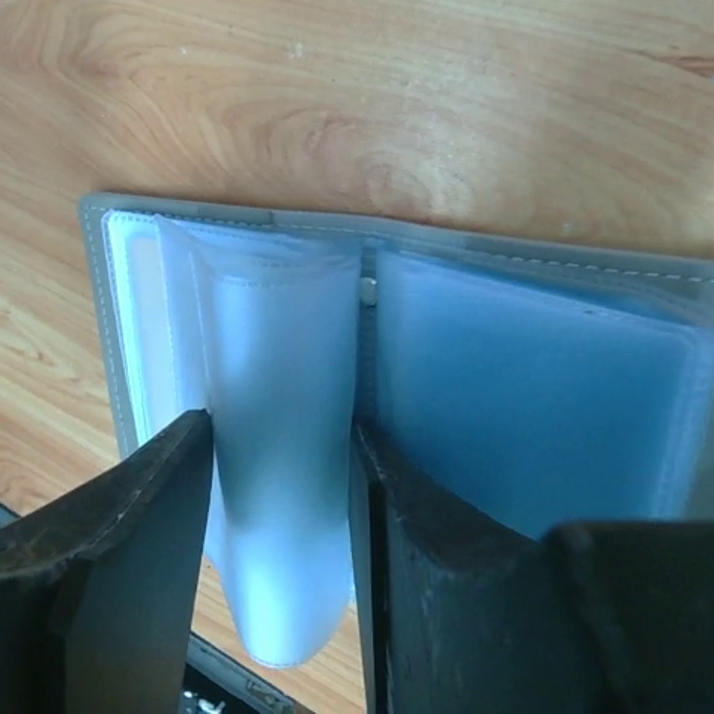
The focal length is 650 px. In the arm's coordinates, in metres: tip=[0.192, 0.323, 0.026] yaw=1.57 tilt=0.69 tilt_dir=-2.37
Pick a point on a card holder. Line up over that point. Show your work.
Card holder: pixel (594, 382)
Spot straight below the gripper: (277, 427)
Offset right in the picture ≈ 0.064 m
Offset up in the picture ≈ 0.027 m
Picture right, in the arm's axes = (cos(yaw), sin(yaw)) = (cos(1.57), sin(1.57)) = (0.001, 1.000)
Picture up, in the arm's axes = (-sin(yaw), cos(yaw)) = (-1.000, 0.001)
Move = offset right · picture right + offset up · picture up = 0.064 · (0.001, 1.000) + 0.027 · (-1.000, 0.001) = (-0.027, 0.064) m
Target = tip + move = (0.192, 0.323) + (-0.027, 0.064) = (0.165, 0.387) m
Length of the move = √((-0.027)² + 0.064²) = 0.069 m
Lined up before the move (within 0.02 m)? 0.069 ≥ 0.02, so no
